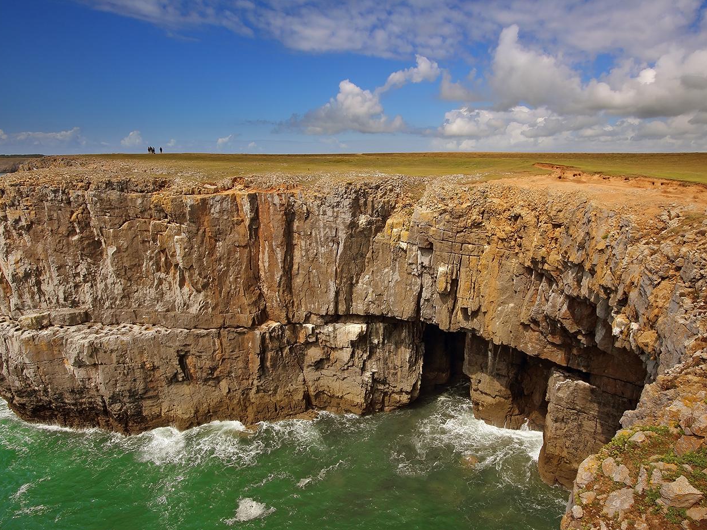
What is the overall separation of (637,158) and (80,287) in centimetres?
4521

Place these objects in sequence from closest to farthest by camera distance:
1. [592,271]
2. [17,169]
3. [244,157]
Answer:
[592,271]
[17,169]
[244,157]

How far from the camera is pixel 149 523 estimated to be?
20190mm

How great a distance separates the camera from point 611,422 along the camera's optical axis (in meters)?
20.4

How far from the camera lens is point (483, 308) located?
23.8 meters

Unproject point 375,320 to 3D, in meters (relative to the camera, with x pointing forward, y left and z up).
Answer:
(27.01, -1.49, -3.57)

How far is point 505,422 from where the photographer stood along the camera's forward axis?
84.4ft

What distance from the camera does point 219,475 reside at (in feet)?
75.0

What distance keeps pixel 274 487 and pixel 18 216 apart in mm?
20895

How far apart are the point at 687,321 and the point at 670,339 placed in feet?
2.30

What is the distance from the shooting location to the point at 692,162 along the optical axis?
32639mm

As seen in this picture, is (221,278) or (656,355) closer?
(656,355)

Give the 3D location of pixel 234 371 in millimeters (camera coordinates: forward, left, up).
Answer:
(27015, 7333, -6647)

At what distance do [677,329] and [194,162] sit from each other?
1370 inches

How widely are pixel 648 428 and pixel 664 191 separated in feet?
51.2

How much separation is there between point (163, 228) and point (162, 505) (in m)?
14.8

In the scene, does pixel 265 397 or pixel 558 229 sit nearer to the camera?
pixel 558 229

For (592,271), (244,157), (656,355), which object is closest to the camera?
(656,355)

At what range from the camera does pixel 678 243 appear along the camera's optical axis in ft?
43.6

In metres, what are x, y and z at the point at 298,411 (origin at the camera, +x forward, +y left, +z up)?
(27.99, 3.55, -9.61)

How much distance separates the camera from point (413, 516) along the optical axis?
19.4 metres

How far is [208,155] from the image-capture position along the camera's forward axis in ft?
147

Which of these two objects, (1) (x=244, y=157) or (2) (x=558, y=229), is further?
(1) (x=244, y=157)
